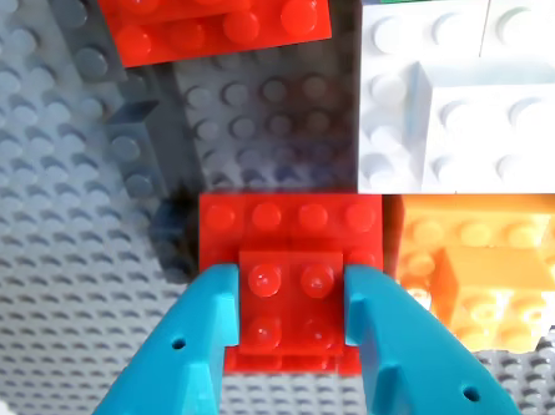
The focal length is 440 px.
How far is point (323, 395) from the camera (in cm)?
13.9
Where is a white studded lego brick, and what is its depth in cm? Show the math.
Location: (490, 126)
Opposite edges: (492, 60), (492, 192)
Apparent span = 192 - 60 = 132 px
True span ≈ 1.7 cm
Distance = focal length * true span / apparent span = 440 * 1.7 / 132 = 5.7 cm
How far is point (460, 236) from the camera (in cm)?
7.3
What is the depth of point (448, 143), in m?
0.054
